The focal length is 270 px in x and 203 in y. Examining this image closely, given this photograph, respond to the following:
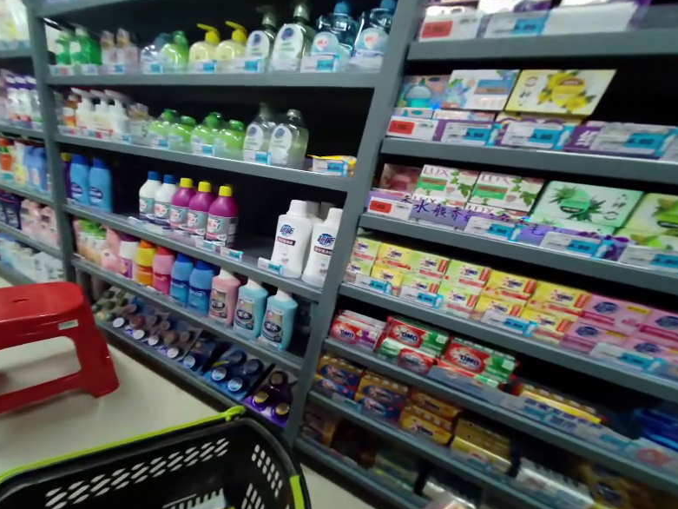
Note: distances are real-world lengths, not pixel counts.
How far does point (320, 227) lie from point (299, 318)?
0.437 m

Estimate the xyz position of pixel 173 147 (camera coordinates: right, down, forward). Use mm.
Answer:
(-419, -360, 685)

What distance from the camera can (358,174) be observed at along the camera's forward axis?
47.8 cm

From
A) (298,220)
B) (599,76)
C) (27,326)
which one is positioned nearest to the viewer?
(599,76)

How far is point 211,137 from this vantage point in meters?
0.649

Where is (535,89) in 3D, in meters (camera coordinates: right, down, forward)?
(0.266, -0.296, 0.350)

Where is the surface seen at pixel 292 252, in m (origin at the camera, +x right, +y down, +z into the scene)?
(-0.109, -0.007, 0.639)

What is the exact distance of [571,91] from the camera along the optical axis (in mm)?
334

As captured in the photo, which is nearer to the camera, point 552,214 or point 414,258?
point 552,214

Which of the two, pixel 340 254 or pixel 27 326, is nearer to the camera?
pixel 340 254

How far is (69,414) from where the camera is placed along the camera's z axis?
3.306 ft

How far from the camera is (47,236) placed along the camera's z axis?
4.024 feet

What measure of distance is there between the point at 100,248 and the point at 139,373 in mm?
658

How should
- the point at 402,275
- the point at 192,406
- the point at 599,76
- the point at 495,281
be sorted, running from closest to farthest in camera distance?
the point at 599,76
the point at 495,281
the point at 402,275
the point at 192,406

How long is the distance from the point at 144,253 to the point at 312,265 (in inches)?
26.59

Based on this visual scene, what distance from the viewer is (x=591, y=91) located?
1.076 feet

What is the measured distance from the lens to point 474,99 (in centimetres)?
38.6

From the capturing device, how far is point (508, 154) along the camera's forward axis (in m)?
0.397

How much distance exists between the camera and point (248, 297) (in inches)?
30.01

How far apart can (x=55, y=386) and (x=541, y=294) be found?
145.9 centimetres

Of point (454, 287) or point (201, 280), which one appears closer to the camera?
point (454, 287)

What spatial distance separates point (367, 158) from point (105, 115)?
2.943 ft

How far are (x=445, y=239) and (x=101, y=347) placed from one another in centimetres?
126.3
